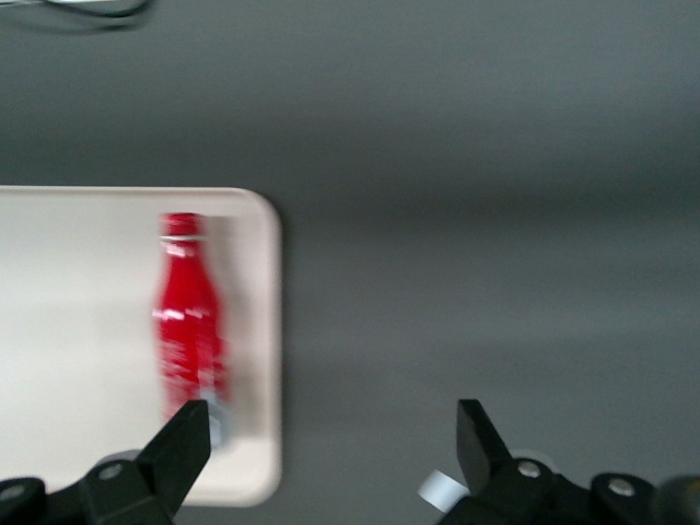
Input: Give me the depth of the spot at pixel x=527, y=66.
(a) 121.3 cm
(b) 18.2 cm
(c) 34.2 cm
(d) 64.5 cm
Output: c
Input: What depth does the camera see the tray at x=88, y=328 at?
(a) 20.7 cm
(b) 35.6 cm
Output: b
Input: Find the depth of the spot at pixel x=648, y=200.
(a) 34.6 cm
(b) 73.9 cm
(c) 157.8 cm
Output: a
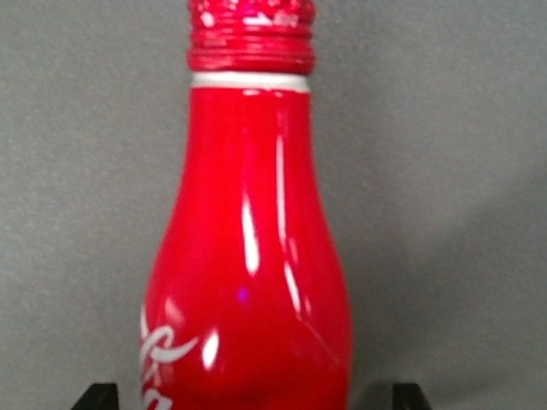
Input: Give me the depth of the spot at pixel x=207, y=184.
(a) 5.9 cm
(b) 11.1 cm
Output: b
Input: What depth does the camera see the spot at pixel x=282, y=221 at?
(a) 11.0 cm
(b) 5.3 cm
Output: a
Input: Find the depth of the bottle at x=249, y=340.
(a) 2.3 cm
(b) 10.5 cm
(c) 3.8 cm
(d) 6.3 cm
Output: b
